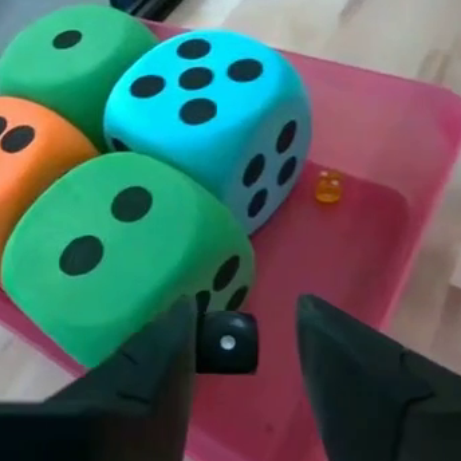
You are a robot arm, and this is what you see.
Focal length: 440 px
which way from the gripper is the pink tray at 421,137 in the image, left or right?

right

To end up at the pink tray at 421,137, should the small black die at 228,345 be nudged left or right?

right

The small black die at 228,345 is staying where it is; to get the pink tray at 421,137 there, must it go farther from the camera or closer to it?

closer

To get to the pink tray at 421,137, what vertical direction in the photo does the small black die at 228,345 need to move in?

up

